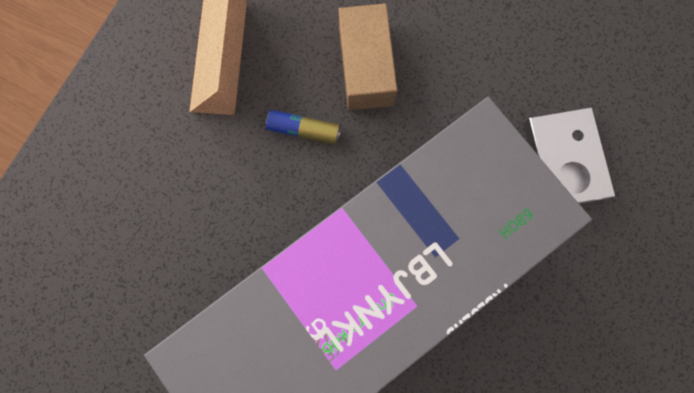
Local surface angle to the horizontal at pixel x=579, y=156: 0°
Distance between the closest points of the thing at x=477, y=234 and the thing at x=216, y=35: 10.9 centimeters
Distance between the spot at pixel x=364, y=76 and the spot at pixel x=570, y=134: 14.6 centimeters
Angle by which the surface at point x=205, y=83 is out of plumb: 35°
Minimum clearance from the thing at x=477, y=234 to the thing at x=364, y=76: 4.5 centimeters
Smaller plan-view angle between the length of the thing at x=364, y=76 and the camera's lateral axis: 84°
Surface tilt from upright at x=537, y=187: 90°
